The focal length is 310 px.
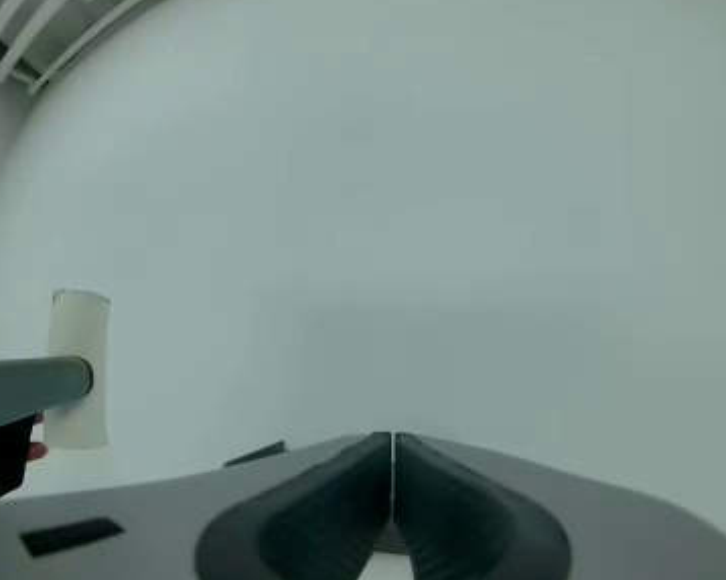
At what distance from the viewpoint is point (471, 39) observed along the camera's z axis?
322mm

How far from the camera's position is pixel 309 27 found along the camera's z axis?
425mm

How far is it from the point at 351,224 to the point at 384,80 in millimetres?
206

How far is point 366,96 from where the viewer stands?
33.9 centimetres

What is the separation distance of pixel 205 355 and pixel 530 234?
1.146ft

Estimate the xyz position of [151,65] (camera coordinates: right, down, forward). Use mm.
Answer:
(-546, -544, 592)

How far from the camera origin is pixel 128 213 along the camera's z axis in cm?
43.0

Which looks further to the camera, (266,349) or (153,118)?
(153,118)

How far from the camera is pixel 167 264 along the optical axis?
369mm

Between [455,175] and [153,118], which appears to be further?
[153,118]

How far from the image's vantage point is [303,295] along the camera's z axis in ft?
0.975

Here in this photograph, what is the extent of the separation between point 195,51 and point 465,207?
685 millimetres

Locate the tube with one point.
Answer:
[80,327]

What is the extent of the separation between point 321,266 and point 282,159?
15.4 centimetres

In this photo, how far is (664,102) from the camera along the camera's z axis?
0.226 metres

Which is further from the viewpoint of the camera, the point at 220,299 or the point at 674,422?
the point at 220,299

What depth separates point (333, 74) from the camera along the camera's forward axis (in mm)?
368

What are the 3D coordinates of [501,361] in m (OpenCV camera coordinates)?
(0.113, 0.060, 0.231)
